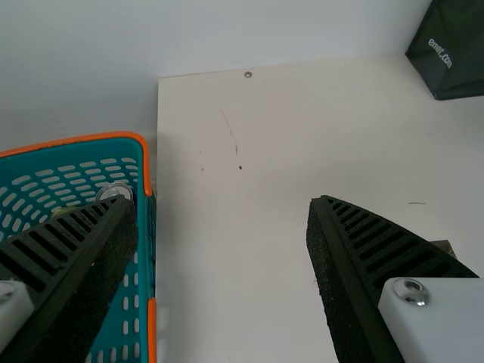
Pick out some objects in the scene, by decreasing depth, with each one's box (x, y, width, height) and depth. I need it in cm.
round metal object: [50, 206, 27, 13]; 52.3 cm
dark green bag: [406, 0, 78, 100]; 48.1 cm
teal plastic basket: [0, 132, 156, 231]; 46.9 cm
round metal object: [95, 182, 38, 20]; 42.3 cm
round metal object: [393, 278, 37, 29]; 6.5 cm

